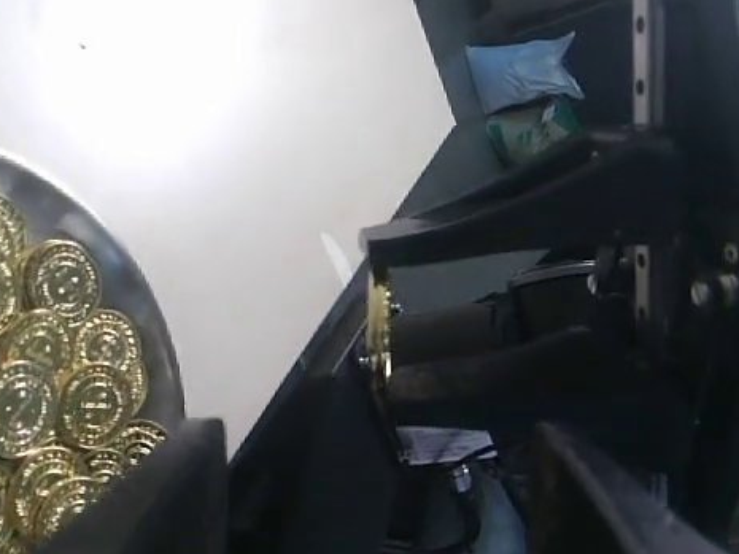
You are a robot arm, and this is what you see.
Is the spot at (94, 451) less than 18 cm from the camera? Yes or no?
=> No
